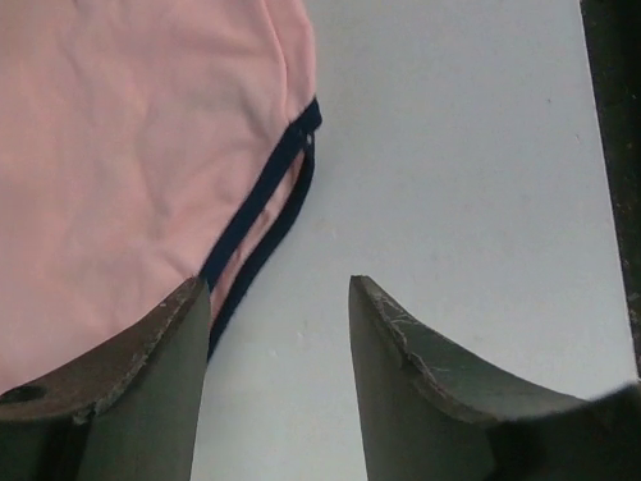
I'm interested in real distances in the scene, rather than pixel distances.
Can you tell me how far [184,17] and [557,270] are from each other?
16.8 centimetres

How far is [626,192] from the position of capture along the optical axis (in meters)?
0.207

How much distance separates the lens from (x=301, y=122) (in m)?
0.206

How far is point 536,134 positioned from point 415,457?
0.147m

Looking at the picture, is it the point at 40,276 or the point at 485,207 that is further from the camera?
the point at 40,276

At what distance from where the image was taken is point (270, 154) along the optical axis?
0.210 m

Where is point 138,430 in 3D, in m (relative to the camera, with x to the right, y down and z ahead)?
(-0.026, 0.028, 0.079)

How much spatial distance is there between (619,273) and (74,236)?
209 mm

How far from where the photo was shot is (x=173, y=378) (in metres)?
0.102

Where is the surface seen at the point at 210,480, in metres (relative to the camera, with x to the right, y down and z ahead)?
(-0.046, 0.099, 0.227)

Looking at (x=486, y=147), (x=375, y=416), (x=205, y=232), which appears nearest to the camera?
(x=375, y=416)

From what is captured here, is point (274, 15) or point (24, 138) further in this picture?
point (24, 138)

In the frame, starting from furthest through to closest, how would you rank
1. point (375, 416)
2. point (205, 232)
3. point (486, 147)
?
point (205, 232)
point (486, 147)
point (375, 416)

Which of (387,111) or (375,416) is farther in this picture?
(387,111)

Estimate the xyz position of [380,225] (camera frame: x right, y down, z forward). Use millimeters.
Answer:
(22, -6, 206)

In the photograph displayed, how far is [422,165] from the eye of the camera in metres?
0.202

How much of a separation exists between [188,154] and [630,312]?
0.175 meters

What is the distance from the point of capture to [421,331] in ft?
0.346

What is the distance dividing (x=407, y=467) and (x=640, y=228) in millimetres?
166

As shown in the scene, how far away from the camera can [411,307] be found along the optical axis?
0.208 metres

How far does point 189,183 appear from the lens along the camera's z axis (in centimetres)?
21.7

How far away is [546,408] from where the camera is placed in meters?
0.066

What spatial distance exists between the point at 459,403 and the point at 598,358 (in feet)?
0.505
